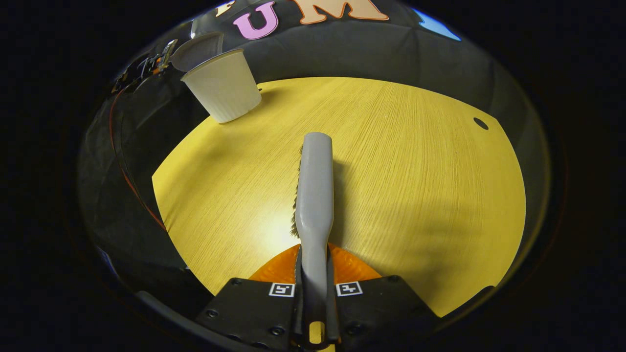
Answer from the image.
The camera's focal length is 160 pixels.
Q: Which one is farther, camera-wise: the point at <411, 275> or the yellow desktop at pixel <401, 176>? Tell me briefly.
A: the yellow desktop at pixel <401, 176>
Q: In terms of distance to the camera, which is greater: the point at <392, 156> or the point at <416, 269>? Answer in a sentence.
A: The point at <392, 156> sits farther back.
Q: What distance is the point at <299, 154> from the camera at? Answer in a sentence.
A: It's 223 millimeters away.
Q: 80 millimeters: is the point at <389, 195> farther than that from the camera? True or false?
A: True
